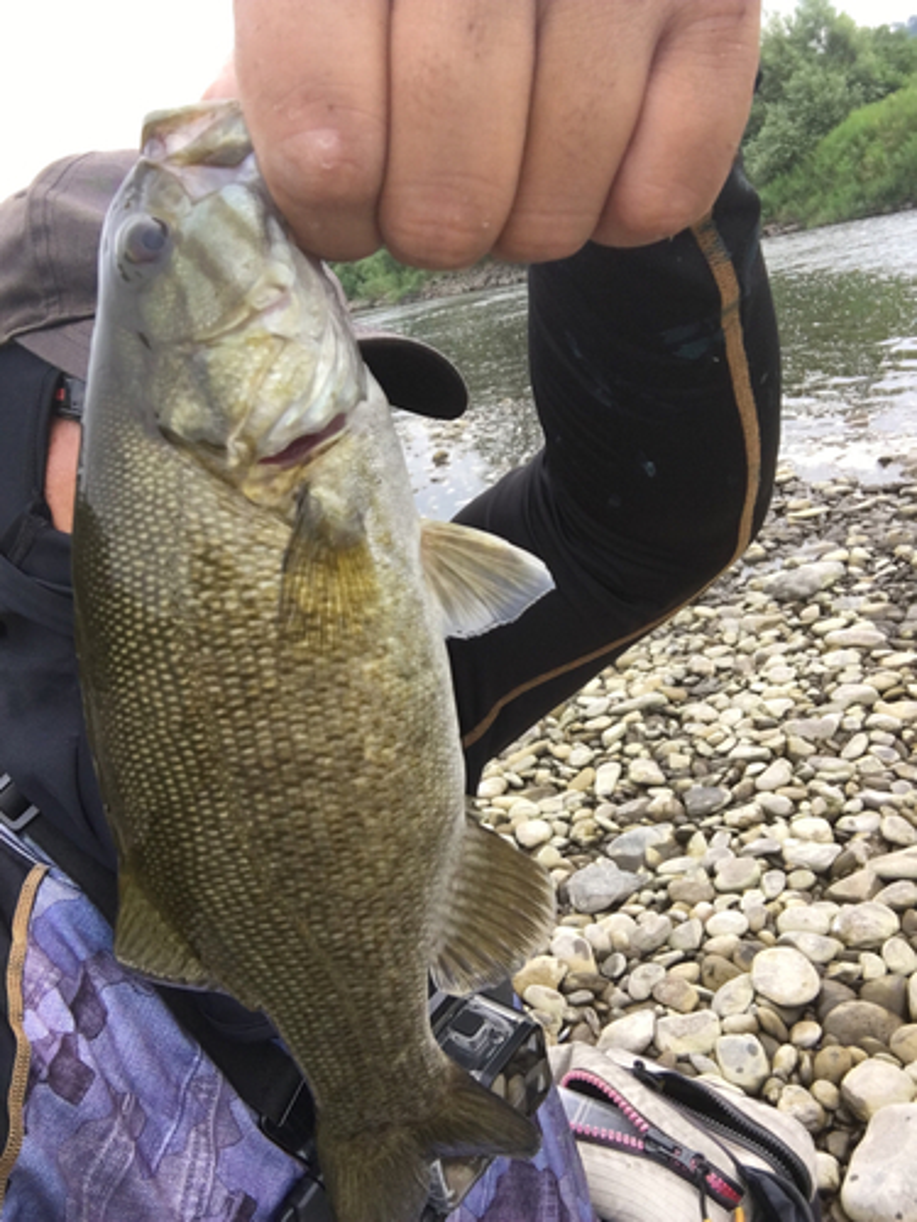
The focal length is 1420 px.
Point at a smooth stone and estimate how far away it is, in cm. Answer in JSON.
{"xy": [602, 885], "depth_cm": 207.9}
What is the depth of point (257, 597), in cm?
89.4
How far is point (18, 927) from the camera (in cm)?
110.9
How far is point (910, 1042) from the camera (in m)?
1.56
